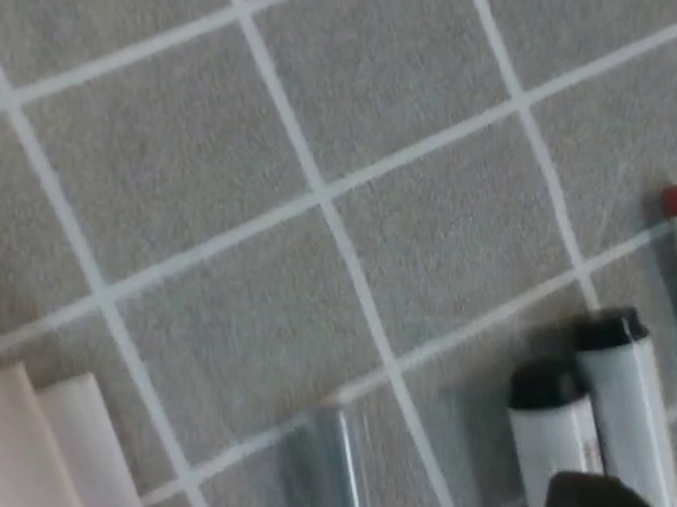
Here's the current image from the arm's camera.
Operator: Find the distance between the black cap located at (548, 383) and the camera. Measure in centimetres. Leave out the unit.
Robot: 19.5
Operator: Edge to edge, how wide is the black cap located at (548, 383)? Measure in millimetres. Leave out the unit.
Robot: 14
